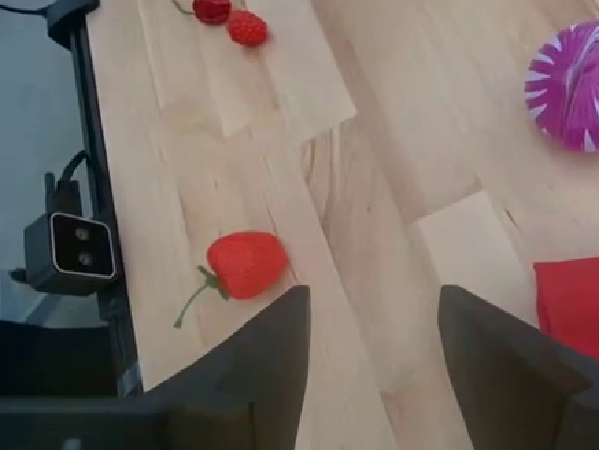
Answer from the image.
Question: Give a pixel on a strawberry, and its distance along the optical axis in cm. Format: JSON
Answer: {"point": [244, 265], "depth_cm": 25.2}

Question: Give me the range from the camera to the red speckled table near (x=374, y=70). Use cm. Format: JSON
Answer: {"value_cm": null}

